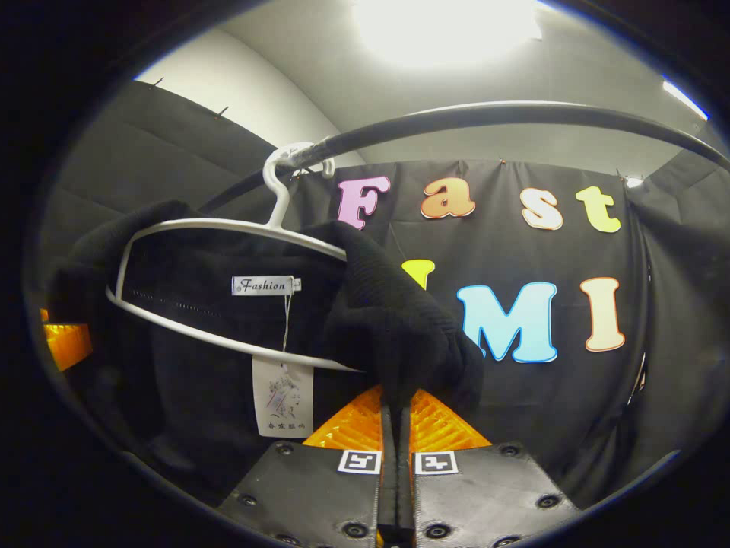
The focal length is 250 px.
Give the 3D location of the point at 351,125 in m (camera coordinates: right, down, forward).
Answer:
(-0.201, -1.763, 2.129)

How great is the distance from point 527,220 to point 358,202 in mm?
740

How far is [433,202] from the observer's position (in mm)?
937

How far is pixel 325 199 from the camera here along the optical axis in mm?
1200

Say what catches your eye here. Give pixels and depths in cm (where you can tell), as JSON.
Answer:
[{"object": "paper swing tag", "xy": [281, 396], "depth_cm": 15.5}, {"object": "dark rail", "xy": [518, 116], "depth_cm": 12.9}, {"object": "bright light panel", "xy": [442, 27]}, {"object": "black knitted garment", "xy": [214, 358]}, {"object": "white hanger", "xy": [278, 209]}]

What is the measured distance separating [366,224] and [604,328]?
3.413 feet

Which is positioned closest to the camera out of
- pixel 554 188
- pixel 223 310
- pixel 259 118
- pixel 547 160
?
pixel 223 310

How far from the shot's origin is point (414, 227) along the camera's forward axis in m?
0.930

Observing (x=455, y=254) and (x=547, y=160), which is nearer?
(x=455, y=254)

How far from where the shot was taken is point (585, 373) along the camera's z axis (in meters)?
0.478

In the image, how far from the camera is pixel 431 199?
95.0cm

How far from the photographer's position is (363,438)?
0.269 ft

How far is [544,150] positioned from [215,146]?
2.864 m

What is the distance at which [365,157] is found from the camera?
2.646m

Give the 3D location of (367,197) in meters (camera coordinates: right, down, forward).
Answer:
(0.005, -0.404, 1.092)

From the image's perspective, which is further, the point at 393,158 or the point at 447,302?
the point at 393,158

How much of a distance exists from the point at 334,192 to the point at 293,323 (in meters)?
1.155

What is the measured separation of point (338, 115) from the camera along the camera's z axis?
2.002m
